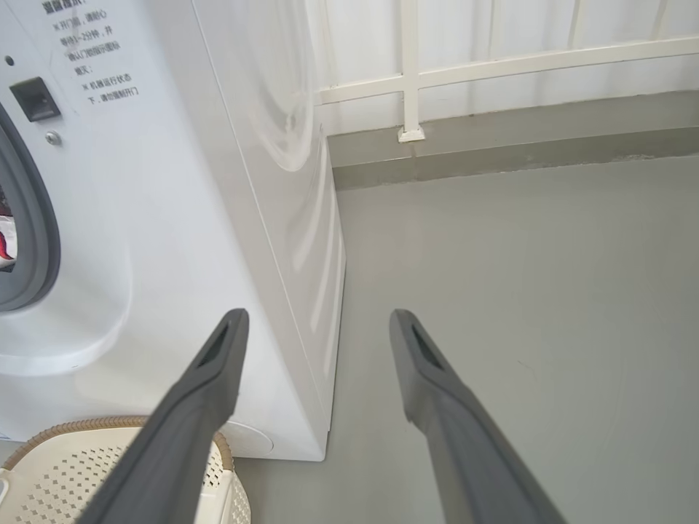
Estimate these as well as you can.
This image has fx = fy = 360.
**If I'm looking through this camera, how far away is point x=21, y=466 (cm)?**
around 35.6 centimetres

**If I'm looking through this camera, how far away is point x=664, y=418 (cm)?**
around 45.2 centimetres

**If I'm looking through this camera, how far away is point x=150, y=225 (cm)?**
around 21.2 centimetres

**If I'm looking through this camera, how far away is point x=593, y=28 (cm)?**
around 88.8 centimetres

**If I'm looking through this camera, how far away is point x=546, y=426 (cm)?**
around 46.3 centimetres

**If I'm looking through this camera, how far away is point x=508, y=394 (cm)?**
around 49.9 centimetres

